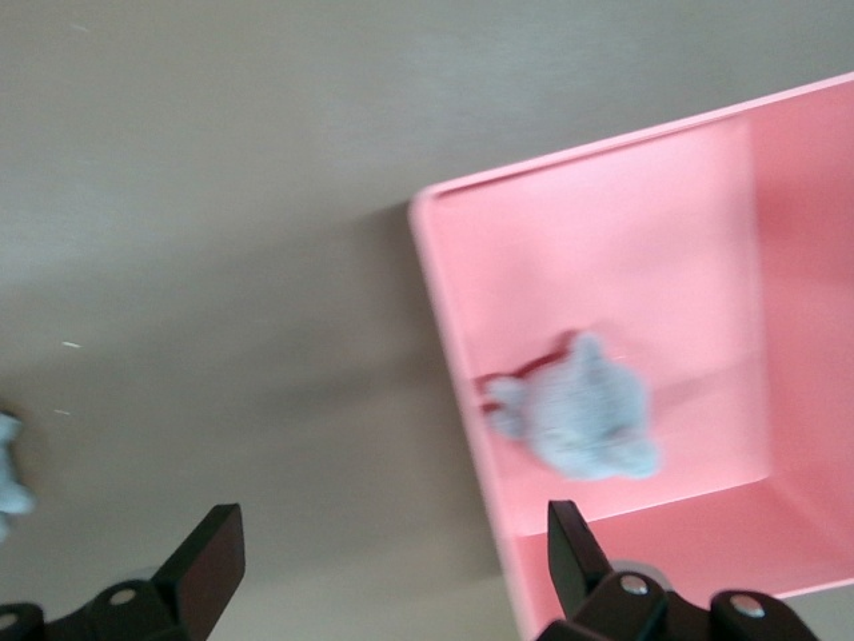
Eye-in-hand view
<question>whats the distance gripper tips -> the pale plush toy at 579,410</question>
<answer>212 millimeters</answer>
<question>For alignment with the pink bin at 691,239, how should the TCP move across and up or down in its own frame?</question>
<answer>199 millimeters right, 95 millimeters up</answer>
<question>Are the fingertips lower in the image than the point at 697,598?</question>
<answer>no</answer>
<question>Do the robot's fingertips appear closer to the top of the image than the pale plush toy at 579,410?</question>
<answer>no</answer>
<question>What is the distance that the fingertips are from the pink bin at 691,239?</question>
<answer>306 millimeters</answer>
